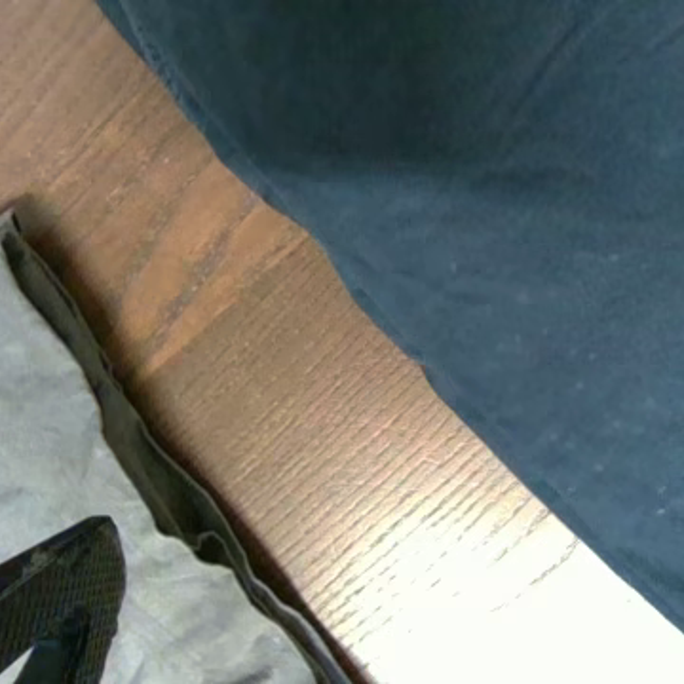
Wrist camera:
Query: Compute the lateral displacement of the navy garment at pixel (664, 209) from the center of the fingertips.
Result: Right by 87 millimetres
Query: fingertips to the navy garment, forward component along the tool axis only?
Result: 150 millimetres
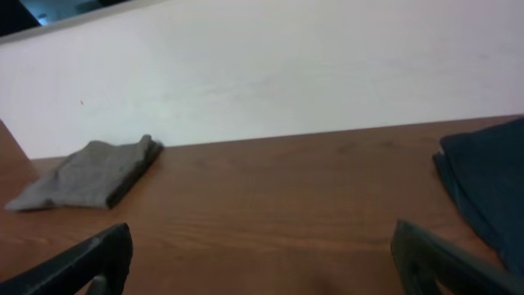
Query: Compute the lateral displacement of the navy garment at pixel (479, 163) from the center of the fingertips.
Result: Right by 323 millimetres
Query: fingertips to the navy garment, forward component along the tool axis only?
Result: 274 millimetres
